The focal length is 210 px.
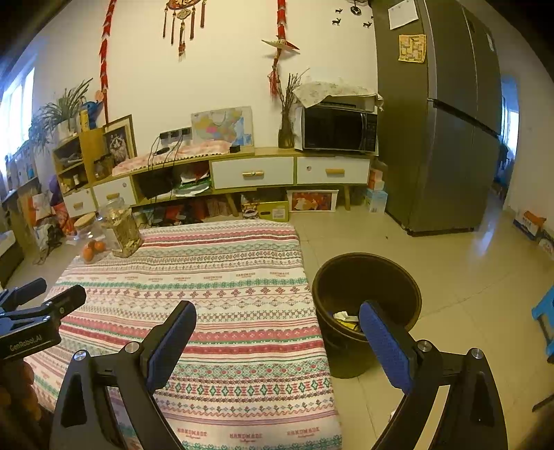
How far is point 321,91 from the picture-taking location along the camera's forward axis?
0.867 meters

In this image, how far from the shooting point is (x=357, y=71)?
1.042 m

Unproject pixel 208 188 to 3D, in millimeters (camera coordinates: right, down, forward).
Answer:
(-402, -315, 1156)

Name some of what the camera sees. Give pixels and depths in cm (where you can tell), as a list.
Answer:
- tablecloth (225, 277): 42.7 cm
- dark round trash bin (367, 294): 56.3 cm
- blue stool (545, 312)

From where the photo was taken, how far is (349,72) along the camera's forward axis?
1.052 metres

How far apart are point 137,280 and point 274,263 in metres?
0.322

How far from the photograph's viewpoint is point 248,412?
20.8 centimetres

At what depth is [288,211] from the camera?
4.083ft

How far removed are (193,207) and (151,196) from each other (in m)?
0.314

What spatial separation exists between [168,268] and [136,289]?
0.316ft

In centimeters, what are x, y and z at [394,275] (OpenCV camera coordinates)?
(29.6, 8.1, 48.4)

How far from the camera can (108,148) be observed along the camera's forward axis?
110.6cm

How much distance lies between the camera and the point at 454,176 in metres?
0.881

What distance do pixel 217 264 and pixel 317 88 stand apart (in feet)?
3.241

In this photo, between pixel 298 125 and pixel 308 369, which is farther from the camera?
pixel 298 125

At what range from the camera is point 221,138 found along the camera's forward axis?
4.136ft

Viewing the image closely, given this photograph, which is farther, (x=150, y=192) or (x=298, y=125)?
(x=150, y=192)

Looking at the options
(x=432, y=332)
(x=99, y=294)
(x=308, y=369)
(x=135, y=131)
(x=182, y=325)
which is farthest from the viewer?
(x=135, y=131)
